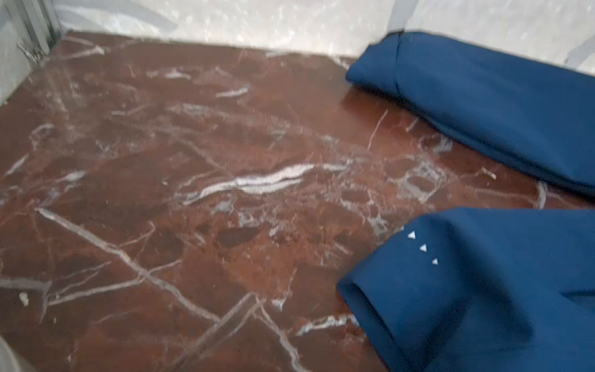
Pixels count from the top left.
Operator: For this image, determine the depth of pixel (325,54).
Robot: Approximately 0.399 m.
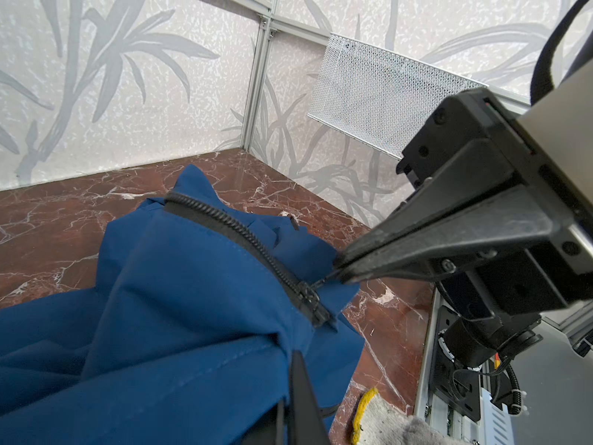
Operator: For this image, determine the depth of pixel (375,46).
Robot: Approximately 0.601 m.
